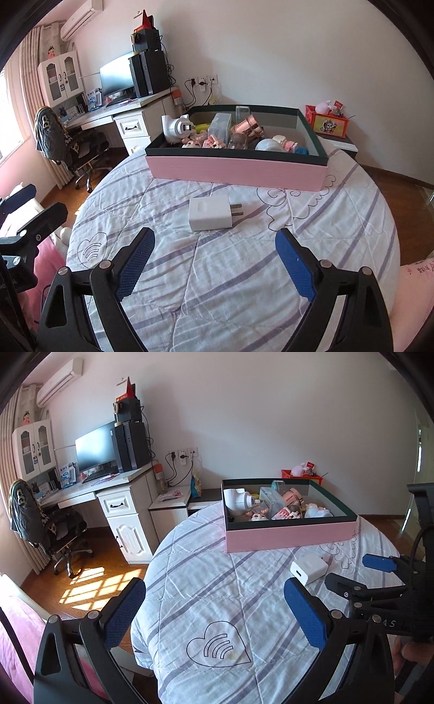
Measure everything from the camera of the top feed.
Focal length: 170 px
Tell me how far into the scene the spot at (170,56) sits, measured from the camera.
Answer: I'd say 43.0 inches.
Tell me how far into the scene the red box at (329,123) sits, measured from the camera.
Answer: I'd say 37.0 inches.
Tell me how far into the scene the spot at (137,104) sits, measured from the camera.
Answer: I'd say 36.1 inches.
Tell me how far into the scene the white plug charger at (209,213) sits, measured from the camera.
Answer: I'd say 7.4 inches.
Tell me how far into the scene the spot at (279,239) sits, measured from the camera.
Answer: I'd say 4.1 inches.
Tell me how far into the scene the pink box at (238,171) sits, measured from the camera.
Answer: I'd say 9.1 inches.
